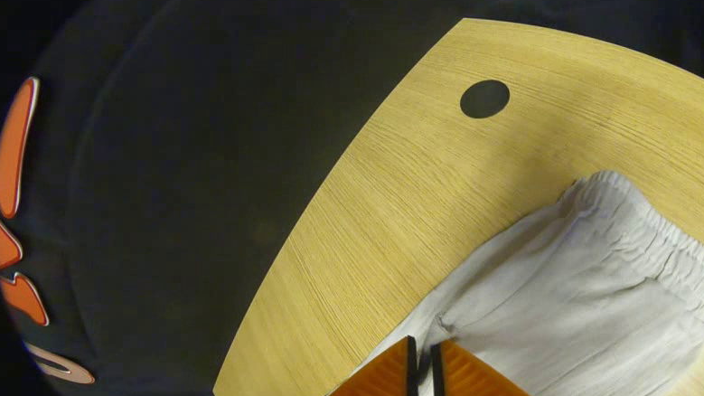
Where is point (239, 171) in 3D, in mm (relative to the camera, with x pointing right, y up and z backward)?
(-136, 37, -326)

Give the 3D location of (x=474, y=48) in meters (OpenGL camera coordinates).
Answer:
(0.156, 0.243, -0.328)

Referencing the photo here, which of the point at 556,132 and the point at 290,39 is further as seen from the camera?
the point at 290,39

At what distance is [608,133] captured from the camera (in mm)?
170

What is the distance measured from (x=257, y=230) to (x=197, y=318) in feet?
0.799

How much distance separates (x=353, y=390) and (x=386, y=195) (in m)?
0.260

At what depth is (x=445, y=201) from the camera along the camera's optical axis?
26.9 cm

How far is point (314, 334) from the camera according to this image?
33.3 centimetres

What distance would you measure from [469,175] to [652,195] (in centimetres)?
17.3

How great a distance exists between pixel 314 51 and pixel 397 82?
0.155 metres

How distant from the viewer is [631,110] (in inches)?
6.16

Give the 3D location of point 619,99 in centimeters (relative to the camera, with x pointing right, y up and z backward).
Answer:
(23.8, 11.4, -16.7)

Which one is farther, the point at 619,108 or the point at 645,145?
the point at 619,108

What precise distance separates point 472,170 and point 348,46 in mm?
220

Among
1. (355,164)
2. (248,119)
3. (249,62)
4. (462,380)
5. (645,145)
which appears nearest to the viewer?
(462,380)

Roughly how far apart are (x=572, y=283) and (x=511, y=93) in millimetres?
229

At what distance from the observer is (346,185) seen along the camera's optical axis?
1.281 feet

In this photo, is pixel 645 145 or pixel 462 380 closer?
pixel 462 380

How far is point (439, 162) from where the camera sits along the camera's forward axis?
29.3cm

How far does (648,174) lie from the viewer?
0.135 metres

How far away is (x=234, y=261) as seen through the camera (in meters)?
0.400

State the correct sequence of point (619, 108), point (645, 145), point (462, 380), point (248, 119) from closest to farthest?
1. point (462, 380)
2. point (645, 145)
3. point (619, 108)
4. point (248, 119)

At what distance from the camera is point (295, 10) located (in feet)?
0.778
